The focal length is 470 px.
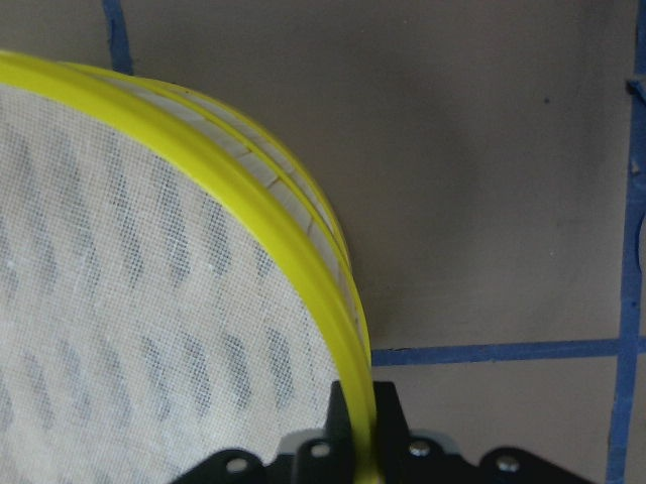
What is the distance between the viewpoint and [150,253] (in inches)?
6.71

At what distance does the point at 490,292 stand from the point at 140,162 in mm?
176

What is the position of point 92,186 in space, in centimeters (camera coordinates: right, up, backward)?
(-8.2, 2.0, -16.5)

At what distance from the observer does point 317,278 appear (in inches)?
4.73

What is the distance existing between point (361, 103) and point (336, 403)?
0.464 feet

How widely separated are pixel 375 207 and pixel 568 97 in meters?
0.10

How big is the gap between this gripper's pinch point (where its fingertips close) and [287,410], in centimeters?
2.8

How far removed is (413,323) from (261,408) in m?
0.10

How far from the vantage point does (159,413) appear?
190 millimetres

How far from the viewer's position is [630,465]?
258mm

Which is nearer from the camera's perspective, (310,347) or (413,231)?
(310,347)

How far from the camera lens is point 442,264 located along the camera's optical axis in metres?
0.24

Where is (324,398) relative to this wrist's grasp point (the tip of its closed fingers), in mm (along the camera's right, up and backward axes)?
(-12, 3, -4)

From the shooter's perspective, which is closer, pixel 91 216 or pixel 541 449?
pixel 91 216

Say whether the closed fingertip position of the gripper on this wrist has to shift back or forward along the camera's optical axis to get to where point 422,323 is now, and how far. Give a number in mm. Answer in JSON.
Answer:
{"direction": "forward", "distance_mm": 87}

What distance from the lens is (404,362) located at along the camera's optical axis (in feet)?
0.83

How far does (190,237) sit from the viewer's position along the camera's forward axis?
16.5cm

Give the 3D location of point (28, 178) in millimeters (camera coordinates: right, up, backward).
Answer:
(-106, 23, -167)

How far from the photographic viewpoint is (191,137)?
116mm

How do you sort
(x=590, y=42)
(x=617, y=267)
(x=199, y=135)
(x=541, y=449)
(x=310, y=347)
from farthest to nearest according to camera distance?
(x=541, y=449) > (x=617, y=267) > (x=590, y=42) > (x=310, y=347) > (x=199, y=135)

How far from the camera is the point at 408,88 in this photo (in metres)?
0.22

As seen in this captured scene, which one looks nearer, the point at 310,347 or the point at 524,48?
the point at 310,347

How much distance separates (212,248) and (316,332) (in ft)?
0.15

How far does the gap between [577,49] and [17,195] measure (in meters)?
0.24

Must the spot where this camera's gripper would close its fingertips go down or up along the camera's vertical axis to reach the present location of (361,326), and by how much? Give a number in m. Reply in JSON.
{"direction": "up", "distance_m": 0.031}

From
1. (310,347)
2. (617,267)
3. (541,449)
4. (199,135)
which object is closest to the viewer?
(199,135)

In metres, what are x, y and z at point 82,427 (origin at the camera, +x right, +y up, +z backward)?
(-0.102, -0.078, -0.196)
